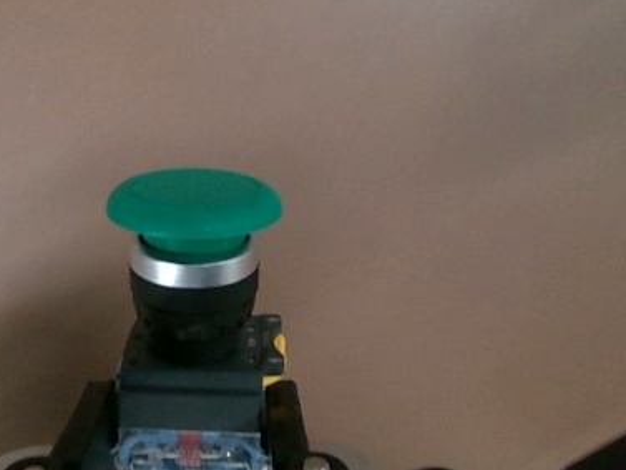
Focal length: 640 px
(1) Depth-wise, which is further back, pixel (299, 263) or pixel (213, 316)? Use a full sentence.
Solution: Of pixel (299, 263) and pixel (213, 316), the one with the larger depth is pixel (299, 263).
(2) So how far away from us is the button at (195, 208) in this picture? (in cm) Use a full sentence.
Solution: The photo places the button at (195, 208) at a depth of 14.3 cm.
(3) Where along the depth axis is pixel (377, 346), counting from the camera? (in cm) Use a full sentence.
Solution: Pixel (377, 346) is at a depth of 39.7 cm.
(4) Let me know the depth of pixel (19, 113). (in cm) Use a full sentence.
Solution: Pixel (19, 113) appears at a camera distance of 34.5 cm.
(5) Say how far the button at (195, 208) is from pixel (598, 244). (in cm) Use a full sentence.
Solution: A straight line from the button at (195, 208) to pixel (598, 244) would be 31.1 cm long.
(6) Am I right that pixel (201, 185) is closer to the camera than pixel (210, 48), or not? Yes or no?
Solution: Yes.
